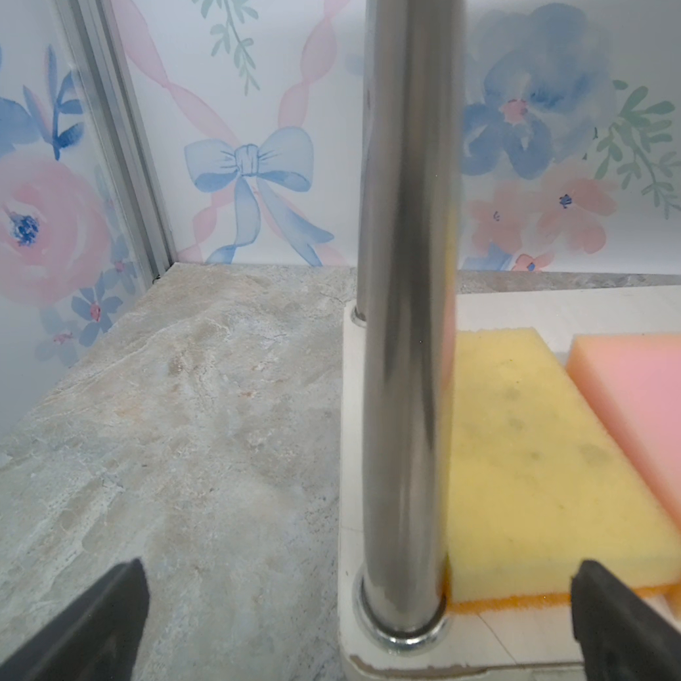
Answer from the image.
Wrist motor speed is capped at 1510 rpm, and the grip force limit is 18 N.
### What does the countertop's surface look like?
Mottled, veined grey-beige stone

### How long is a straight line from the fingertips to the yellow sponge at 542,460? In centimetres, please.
8.6cm

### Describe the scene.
A shiny metal post rises from a pale tray or shelf base that sits on a stone-look surface. Two sponges lie side by side on the base to the right of the post. Behind them are light panels with painted flowers and a bow, and dark gripper tips show at the bottom edge.

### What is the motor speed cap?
1510 rpm

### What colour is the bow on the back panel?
Light blue

